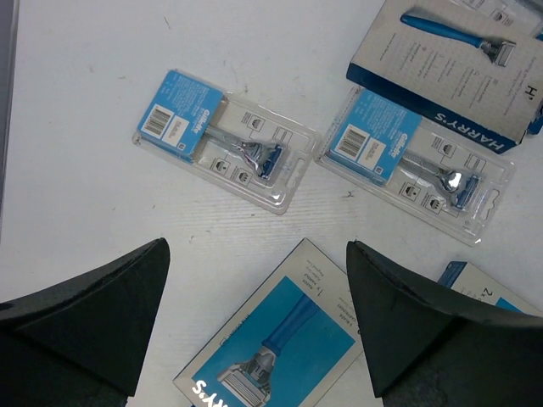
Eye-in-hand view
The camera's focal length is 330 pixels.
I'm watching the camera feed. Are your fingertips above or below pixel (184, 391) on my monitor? above
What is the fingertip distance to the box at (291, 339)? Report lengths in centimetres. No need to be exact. around 20cm
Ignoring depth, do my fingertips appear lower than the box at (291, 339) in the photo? no
